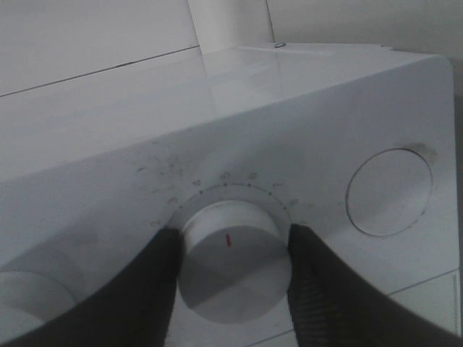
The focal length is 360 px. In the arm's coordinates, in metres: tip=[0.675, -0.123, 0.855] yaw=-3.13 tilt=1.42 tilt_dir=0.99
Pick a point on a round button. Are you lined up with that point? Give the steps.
Round button: pixel (389, 191)
Where the gripper would land if it went straight down: (231, 252)
Gap right in the image ≈ -0.006 m (as if seen from straight overhead; perspective puts the point's pixel right of the landing spot)
Gap up in the image ≈ -0.007 m (as if seen from straight overhead; perspective puts the point's pixel above the landing spot)
Image right, in the arm's axes = (cos(yaw), sin(yaw)) = (cos(-3.13), sin(-3.13)) = (-1.000, -0.012)
Image up, in the arm's axes = (-sin(yaw), cos(yaw)) = (0.012, -1.000)
Move = gap right × image right + gap up × image up = -0.006 × (-1.000, -0.012) + (-0.007) × (0.012, -1.000) = (0.006, 0.007) m
New position = tip + move = (0.675, -0.123) + (0.006, 0.007) = (0.681, -0.116) m
Length of the move = √(0.006² + 0.007²) = 0.009 m
Lined up (within 0.02 m)? 0.009 < 0.02, so yes
